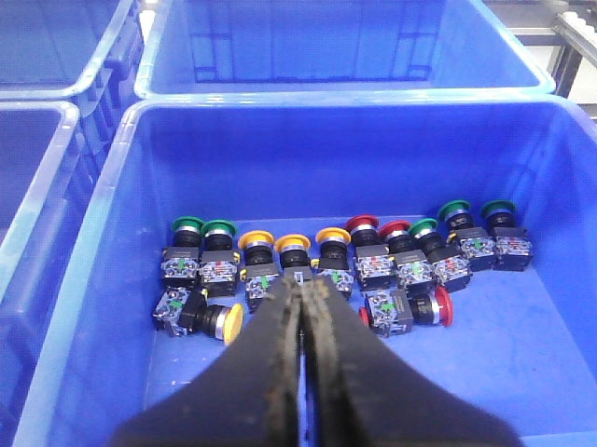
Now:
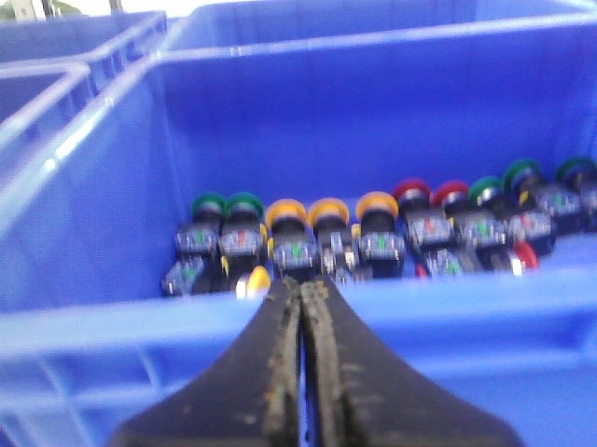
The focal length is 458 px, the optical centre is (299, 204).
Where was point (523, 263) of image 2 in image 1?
[441, 307]
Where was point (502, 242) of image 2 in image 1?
[428, 286]
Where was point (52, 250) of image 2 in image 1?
[88, 355]
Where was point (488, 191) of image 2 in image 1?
[425, 228]
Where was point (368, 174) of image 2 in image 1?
[329, 202]
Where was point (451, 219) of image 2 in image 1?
[392, 258]
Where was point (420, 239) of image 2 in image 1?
[366, 276]
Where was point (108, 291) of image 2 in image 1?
[120, 353]
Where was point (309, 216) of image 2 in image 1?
[276, 243]
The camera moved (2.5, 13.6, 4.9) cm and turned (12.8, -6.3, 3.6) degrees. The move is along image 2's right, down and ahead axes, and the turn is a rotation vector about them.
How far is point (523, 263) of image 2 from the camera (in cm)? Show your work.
In image 1: (441, 307)
Lens distortion: small
Without the rotation = (441, 307) rotated by (-12.8, 6.3, -3.6) degrees = (523, 417)
Disparity in y = 417 − 263 = 154 px
Pixels from centre = 417 − 204 = 213 px
Depth = (focal length × move down − pixels from centre × move ahead) / disparity = (458 × 13.6 − 213 × 4.9) / 154 = (6228.8 − 1043.7) / 154 = 5185.1 / 154 = 33.7 cm
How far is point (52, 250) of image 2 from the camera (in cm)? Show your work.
In image 1: (88, 355)
Lens distortion: small
Without the rotation = (88, 355) rotated by (-12.8, 6.3, -3.6) degrees = (141, 482)
Disparity in y = 482 − 250 = 232 px
Pixels from centre = 482 − 204 = 278 px
Depth = (focal length × move down − pixels from centre × move ahead) / disparity = (458 × 13.6 − 278 × 4.9) / 232 = (6228.8 − 1362.2) / 232 = 4866.6 / 232 = 21.0 cm
